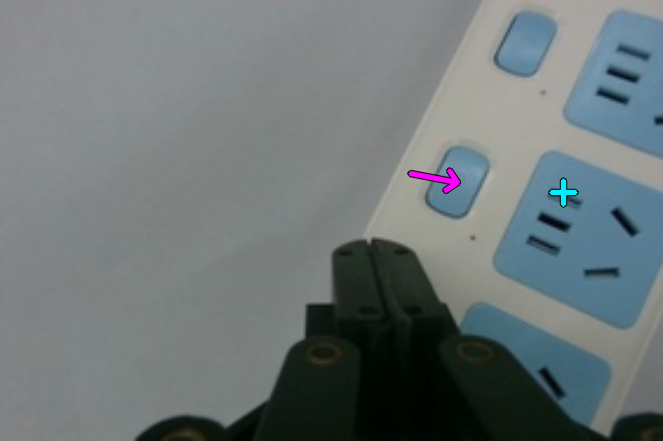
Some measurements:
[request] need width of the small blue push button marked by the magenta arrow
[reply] 11 mm
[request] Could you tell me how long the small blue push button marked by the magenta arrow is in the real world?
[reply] 19 mm
